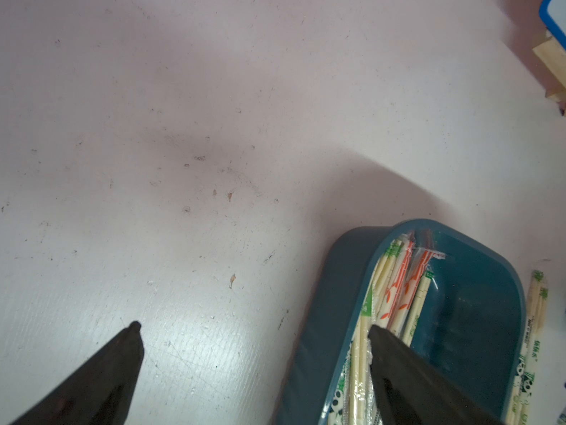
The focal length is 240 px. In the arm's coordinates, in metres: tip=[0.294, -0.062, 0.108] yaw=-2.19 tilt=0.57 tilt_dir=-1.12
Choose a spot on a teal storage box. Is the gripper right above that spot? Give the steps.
Teal storage box: pixel (470, 330)
Where the gripper would land: (215, 279)
Gap right in the image: about 0.228 m
Gap up in the image: about -0.054 m
Image right, in the arm's axes = (cos(yaw), sin(yaw)) = (cos(-2.19), sin(-2.19)) = (-0.580, -0.814)
Image up, in the arm's axes = (-sin(yaw), cos(yaw)) = (0.814, -0.580)
Move = gap right * image right + gap up * image up = 0.228 * (-0.580, -0.814) + (-0.054) * (0.814, -0.580) = (-0.176, -0.154) m
Target = tip + move = (0.294, -0.062) + (-0.176, -0.154) = (0.118, -0.216) m
Length of the move = sqrt((-0.176)^2 + (-0.154)^2) = 0.234 m
Lined up (within 0.02 m)? 0.234 >= 0.02, so no
